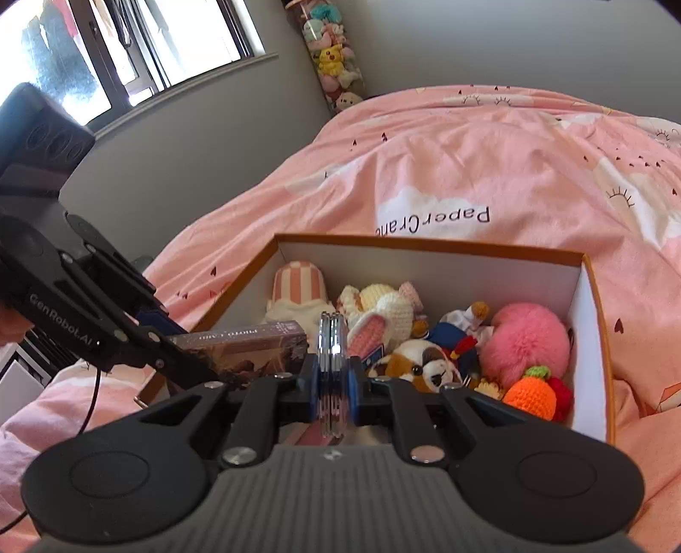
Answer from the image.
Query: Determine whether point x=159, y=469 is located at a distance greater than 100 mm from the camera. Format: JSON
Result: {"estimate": false}
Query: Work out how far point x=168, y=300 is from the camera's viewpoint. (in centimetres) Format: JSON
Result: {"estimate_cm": 45.2}
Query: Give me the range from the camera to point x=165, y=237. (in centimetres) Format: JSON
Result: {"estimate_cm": 125.2}
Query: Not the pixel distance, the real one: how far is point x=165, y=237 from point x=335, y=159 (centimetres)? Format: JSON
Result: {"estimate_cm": 94.2}
